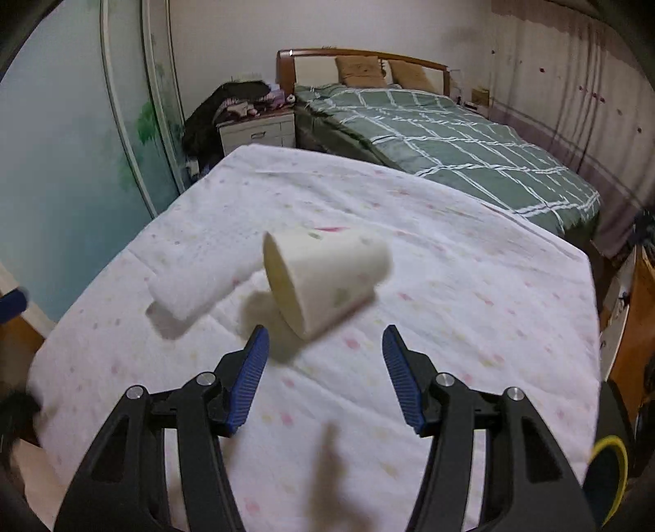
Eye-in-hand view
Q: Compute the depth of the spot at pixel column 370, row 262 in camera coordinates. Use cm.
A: 18 cm
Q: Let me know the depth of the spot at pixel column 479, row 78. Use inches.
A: 82 in
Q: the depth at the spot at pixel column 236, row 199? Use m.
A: 0.33 m
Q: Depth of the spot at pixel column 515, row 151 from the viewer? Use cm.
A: 113 cm
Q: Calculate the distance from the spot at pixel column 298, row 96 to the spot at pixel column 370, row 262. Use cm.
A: 209 cm
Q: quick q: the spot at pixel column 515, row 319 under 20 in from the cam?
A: Yes
